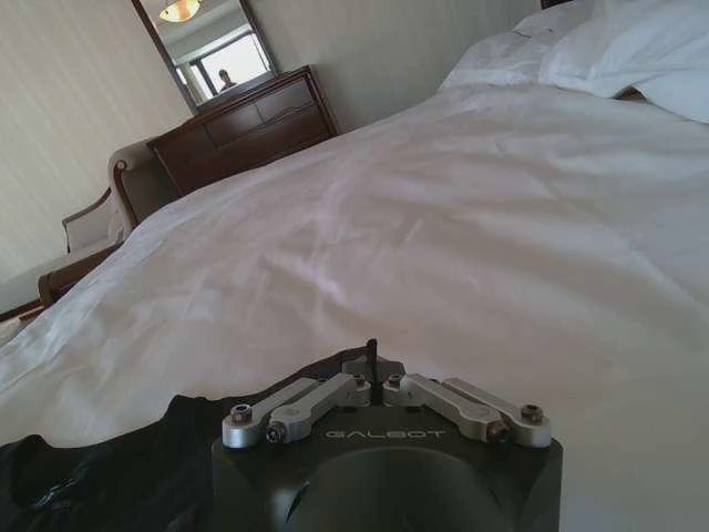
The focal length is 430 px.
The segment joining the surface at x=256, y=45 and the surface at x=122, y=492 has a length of 319 centimeters.
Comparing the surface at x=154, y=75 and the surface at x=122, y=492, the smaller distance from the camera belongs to the surface at x=122, y=492.
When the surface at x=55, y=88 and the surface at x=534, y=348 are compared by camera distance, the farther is the surface at x=55, y=88.
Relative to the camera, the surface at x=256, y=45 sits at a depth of 296 centimeters.
